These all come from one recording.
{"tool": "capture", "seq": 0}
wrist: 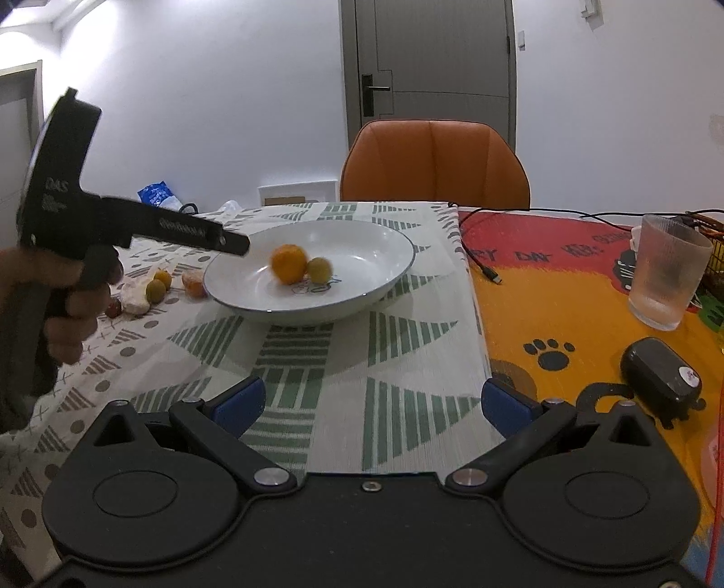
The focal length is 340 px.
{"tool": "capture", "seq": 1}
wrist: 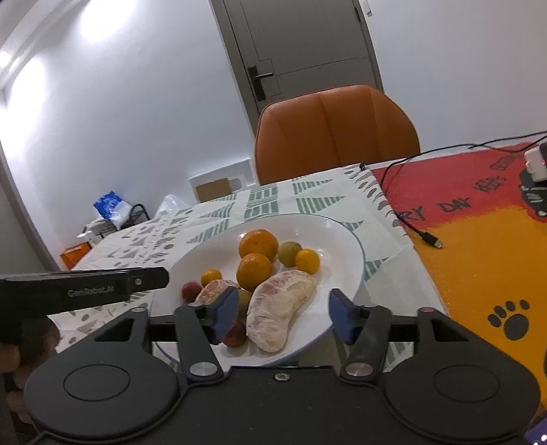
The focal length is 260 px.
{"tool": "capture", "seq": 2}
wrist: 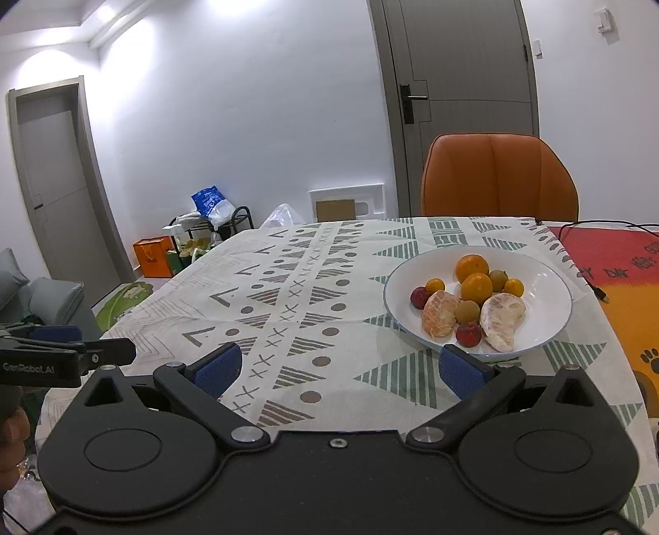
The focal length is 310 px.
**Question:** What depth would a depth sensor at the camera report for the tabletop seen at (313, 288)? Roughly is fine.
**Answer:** 409 mm

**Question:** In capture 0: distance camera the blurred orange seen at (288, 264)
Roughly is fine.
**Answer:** 323 mm

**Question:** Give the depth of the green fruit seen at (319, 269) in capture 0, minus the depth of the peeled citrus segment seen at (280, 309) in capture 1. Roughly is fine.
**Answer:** 114 mm

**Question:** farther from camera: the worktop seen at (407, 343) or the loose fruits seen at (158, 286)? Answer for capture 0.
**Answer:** the loose fruits

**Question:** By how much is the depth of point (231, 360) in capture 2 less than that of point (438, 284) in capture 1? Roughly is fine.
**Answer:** 77 mm

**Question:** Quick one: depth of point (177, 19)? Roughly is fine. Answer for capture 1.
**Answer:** 1270 mm

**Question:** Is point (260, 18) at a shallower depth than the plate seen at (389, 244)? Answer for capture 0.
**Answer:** nope

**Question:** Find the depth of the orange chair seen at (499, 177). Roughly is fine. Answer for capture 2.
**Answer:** 751 mm

